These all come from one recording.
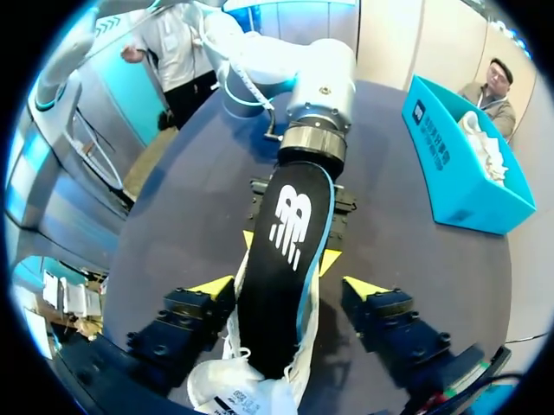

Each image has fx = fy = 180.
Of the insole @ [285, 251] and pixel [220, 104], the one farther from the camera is pixel [220, 104].
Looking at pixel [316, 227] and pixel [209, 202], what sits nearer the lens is pixel [316, 227].
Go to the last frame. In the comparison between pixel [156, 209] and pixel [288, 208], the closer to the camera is pixel [288, 208].
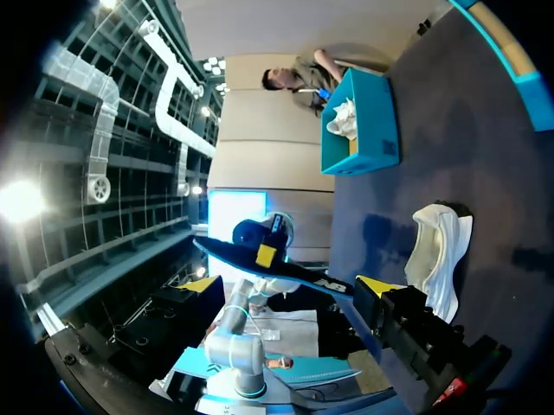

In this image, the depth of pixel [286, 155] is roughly 215.3 cm.
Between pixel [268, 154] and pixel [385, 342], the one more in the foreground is pixel [385, 342].
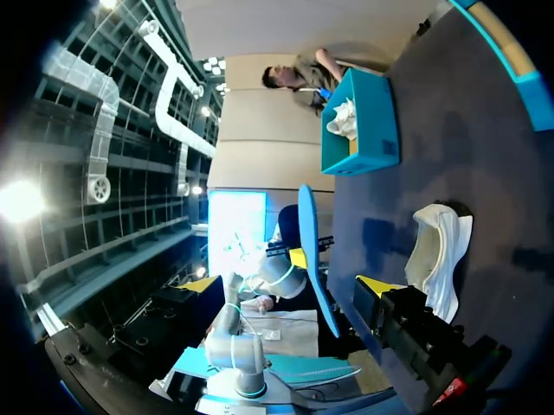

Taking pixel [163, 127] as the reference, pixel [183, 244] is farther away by 228.5 cm.
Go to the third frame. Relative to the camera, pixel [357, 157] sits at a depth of 44.8 cm.
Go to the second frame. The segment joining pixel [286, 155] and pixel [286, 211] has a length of 69.0 cm.
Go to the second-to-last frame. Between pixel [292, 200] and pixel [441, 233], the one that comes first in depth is pixel [441, 233].
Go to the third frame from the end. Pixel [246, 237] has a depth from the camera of 22.1 cm.
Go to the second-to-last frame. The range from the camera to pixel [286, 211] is 209.9 cm.
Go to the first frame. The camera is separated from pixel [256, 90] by 21.2 cm.
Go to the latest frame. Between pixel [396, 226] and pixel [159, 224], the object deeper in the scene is pixel [159, 224].
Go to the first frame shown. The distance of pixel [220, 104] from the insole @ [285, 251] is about 56.4 cm.
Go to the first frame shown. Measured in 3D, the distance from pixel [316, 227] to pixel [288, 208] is 2.6 cm.
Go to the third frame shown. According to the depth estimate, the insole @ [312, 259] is 23.5 cm from the camera.
